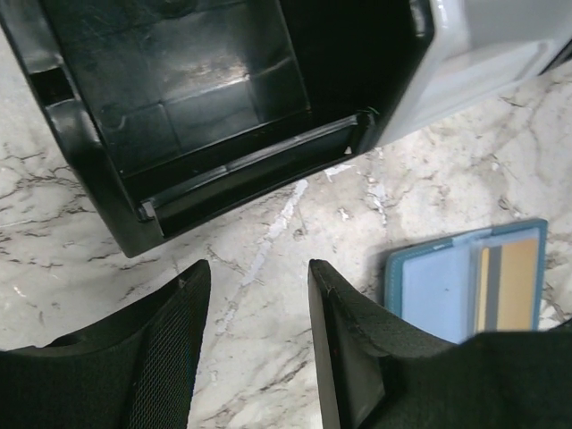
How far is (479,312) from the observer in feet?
0.879

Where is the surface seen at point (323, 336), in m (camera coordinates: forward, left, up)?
(0.107, -0.010, -0.034)

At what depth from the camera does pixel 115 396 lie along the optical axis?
6.0 centimetres

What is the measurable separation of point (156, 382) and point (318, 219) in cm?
14.3

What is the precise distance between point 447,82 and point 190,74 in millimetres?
118

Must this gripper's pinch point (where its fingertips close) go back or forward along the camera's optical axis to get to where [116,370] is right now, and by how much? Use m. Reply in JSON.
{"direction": "back", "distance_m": 0.088}

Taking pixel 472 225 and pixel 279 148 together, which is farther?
pixel 472 225

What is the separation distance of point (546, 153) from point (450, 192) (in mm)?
100

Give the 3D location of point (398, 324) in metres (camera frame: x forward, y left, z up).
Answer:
(0.085, -0.025, -0.024)

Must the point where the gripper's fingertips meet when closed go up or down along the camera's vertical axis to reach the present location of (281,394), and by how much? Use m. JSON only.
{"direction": "down", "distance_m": 0.082}

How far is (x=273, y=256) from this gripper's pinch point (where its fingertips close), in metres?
0.055

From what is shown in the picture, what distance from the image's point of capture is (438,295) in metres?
0.244

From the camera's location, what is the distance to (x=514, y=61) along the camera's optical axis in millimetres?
200

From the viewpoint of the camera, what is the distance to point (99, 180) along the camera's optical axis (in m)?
0.114

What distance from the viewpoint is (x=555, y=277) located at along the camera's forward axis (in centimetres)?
31.9

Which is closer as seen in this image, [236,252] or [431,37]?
[431,37]

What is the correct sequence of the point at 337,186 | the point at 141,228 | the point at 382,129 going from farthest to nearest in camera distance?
1. the point at 337,186
2. the point at 382,129
3. the point at 141,228

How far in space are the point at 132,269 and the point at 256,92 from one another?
0.101 meters

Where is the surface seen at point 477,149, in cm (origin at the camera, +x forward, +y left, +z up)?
(25.8, -12.7, 4.3)

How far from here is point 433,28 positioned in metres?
0.130

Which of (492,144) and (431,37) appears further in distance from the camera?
(492,144)

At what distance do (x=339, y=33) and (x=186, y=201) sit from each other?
95mm

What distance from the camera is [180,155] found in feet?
0.572

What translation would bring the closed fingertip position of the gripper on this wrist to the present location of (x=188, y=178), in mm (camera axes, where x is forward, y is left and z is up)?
(-14, 24, 33)

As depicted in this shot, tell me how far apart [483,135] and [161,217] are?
222mm

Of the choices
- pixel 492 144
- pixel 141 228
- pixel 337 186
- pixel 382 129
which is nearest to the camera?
pixel 141 228

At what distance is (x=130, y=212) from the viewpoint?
4.87 inches
